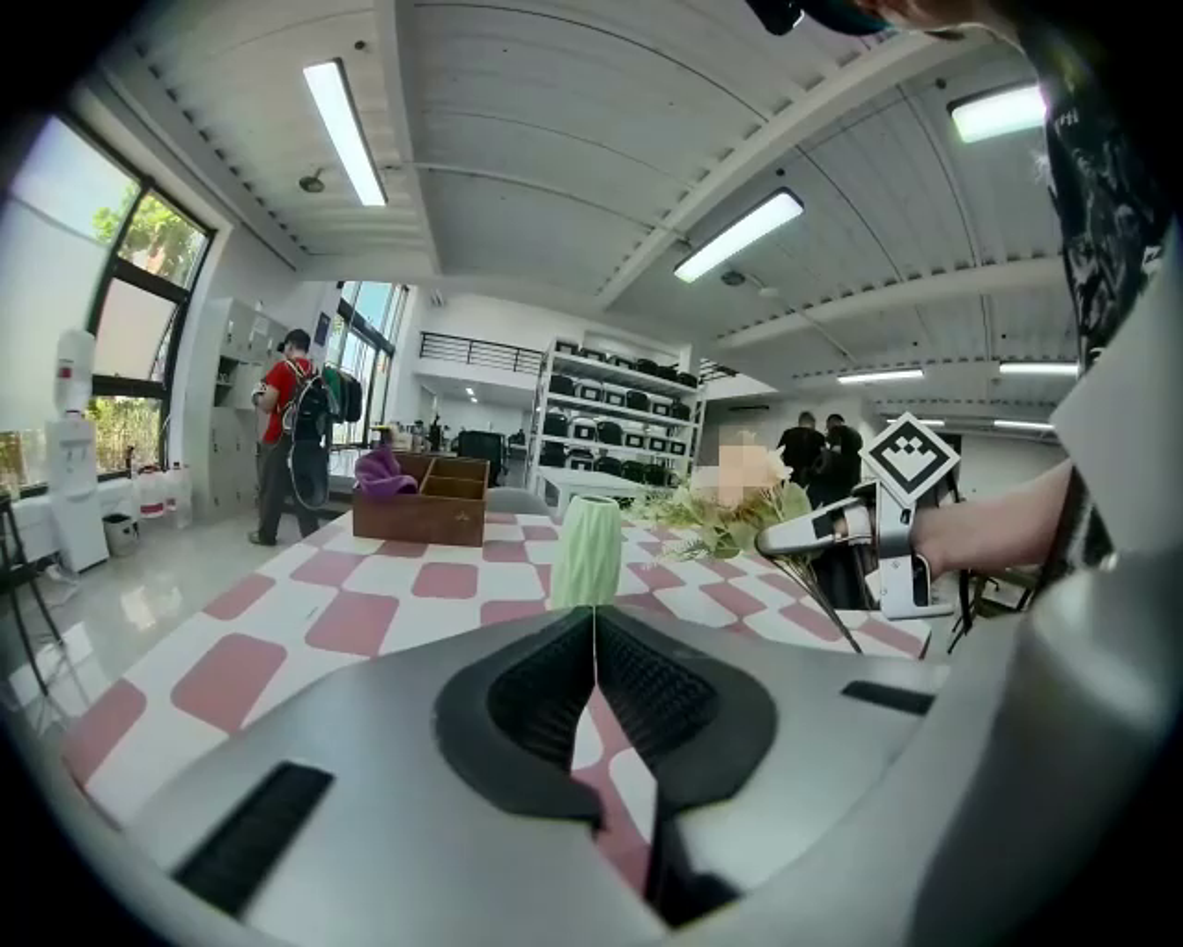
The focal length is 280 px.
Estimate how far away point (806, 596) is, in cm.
32.8
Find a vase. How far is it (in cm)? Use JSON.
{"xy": [588, 553], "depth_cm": 19.8}
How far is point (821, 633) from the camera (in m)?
0.235
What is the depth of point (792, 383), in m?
4.221
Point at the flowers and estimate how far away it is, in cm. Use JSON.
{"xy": [712, 524], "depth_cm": 27.0}
